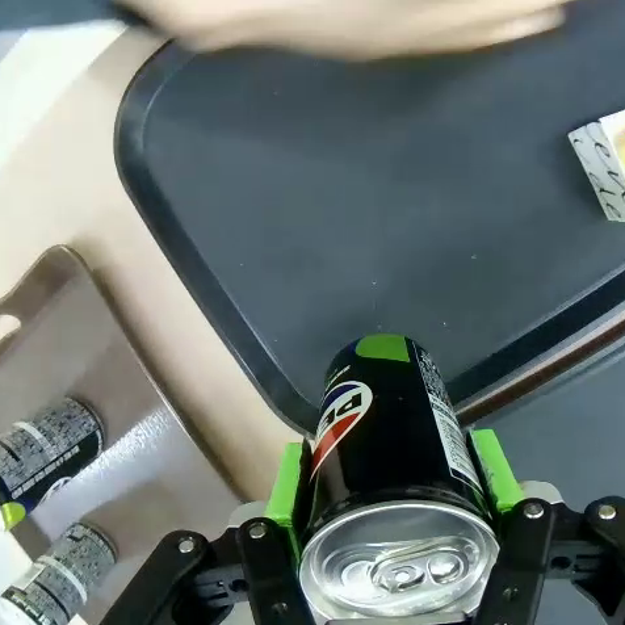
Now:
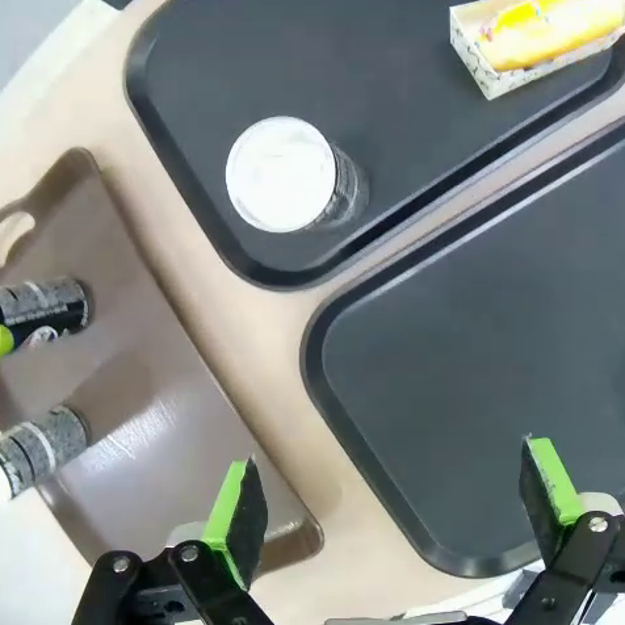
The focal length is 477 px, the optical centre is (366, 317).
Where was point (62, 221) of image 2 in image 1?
[52, 324]
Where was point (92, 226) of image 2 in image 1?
[93, 339]
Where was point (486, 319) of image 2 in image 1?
[579, 466]
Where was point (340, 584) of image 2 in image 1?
out of view
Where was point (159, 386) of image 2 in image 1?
[196, 520]
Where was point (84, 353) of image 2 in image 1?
[103, 480]
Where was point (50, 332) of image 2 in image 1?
[64, 481]
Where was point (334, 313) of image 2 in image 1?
hidden
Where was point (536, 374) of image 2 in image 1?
hidden
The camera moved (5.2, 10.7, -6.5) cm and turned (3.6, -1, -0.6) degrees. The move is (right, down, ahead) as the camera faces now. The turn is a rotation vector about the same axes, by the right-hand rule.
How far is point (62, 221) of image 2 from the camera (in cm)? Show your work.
In image 1: (52, 324)
Lens distortion: too large to triangulate
Depth ≈ 35.6 cm
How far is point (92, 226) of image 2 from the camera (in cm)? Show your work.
In image 1: (93, 339)
Lens distortion: too large to triangulate
Depth ≈ 35.1 cm
